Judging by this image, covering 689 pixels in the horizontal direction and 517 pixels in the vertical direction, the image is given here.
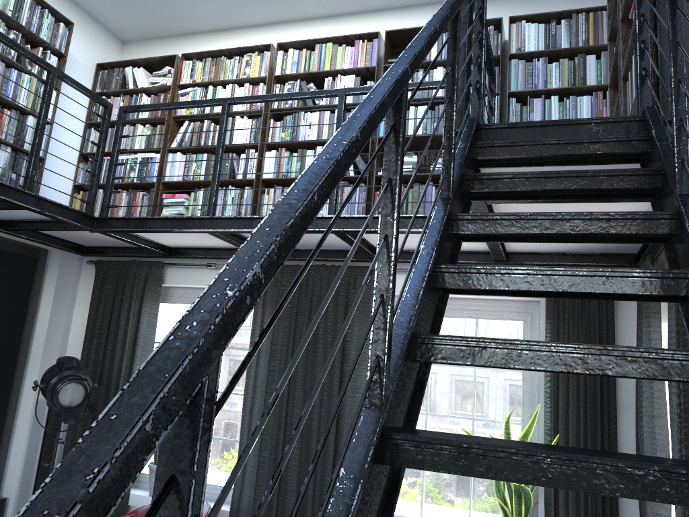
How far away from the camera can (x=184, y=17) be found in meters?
5.22

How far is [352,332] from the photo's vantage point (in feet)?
13.9

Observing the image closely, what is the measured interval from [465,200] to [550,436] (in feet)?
7.67

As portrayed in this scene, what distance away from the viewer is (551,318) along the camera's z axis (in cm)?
378

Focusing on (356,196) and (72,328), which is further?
(72,328)

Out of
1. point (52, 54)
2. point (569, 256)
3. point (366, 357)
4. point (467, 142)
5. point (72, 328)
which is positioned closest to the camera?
point (467, 142)

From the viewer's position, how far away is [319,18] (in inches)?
199

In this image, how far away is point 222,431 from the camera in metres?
4.60

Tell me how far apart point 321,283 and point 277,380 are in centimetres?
76

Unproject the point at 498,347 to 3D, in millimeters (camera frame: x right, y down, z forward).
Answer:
(290, 211, 1121)

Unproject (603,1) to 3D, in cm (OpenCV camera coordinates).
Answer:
(186, -167, 429)

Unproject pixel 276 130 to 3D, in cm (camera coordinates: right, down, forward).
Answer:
(-52, -80, 461)

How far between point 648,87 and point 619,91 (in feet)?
2.53

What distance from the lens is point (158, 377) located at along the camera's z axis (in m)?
0.43

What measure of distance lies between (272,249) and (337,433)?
148 inches

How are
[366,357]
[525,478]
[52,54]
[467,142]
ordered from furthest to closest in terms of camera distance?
[52,54] → [366,357] → [467,142] → [525,478]

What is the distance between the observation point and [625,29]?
270cm

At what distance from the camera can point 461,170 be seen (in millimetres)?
1730

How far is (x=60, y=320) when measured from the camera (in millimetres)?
5017

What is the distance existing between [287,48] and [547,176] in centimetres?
356

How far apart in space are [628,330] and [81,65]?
15.8ft

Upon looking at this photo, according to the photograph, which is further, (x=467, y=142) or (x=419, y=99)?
(x=419, y=99)
